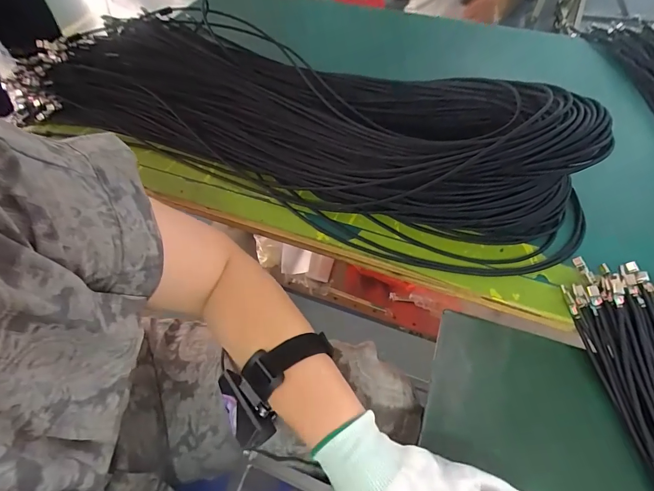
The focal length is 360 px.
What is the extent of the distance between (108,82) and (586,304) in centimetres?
65.6

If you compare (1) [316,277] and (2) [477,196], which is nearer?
(2) [477,196]

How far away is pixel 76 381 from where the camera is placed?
23.6 centimetres

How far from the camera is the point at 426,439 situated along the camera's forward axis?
0.315 meters

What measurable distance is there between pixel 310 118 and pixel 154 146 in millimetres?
231

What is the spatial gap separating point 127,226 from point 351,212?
248 millimetres

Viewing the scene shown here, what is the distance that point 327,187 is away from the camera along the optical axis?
16.76 inches

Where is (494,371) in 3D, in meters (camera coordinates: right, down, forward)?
(0.160, 0.120, 0.345)

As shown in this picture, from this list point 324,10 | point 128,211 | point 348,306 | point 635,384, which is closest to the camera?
point 128,211

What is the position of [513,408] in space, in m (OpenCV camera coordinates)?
(0.169, 0.147, 0.326)

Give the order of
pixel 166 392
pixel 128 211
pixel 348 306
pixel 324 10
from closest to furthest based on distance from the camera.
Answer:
pixel 128 211
pixel 166 392
pixel 348 306
pixel 324 10

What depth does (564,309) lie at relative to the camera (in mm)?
369

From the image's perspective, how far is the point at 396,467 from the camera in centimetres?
27.2

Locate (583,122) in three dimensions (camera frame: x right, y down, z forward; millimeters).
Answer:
(246, -117, 347)

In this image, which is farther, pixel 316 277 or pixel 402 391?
pixel 316 277

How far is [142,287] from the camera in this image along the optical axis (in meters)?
0.275

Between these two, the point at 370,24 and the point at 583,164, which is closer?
the point at 583,164

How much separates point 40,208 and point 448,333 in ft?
1.134

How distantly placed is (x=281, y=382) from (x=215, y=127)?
34.4cm

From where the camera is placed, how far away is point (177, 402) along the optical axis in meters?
0.403

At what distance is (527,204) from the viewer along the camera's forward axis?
15.19 inches

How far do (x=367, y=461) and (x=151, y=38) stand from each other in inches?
26.37

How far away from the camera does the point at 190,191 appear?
18.75 inches
